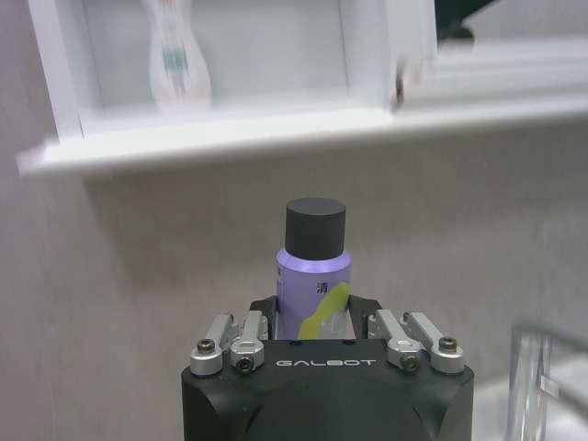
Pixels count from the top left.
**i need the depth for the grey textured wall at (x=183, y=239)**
406 millimetres

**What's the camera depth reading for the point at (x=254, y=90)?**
406 millimetres

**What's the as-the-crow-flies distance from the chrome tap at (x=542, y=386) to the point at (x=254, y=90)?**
484 millimetres

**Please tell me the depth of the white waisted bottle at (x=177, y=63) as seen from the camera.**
326 millimetres

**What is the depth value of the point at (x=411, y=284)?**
489 millimetres

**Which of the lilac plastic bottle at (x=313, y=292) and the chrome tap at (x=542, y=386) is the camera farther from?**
the chrome tap

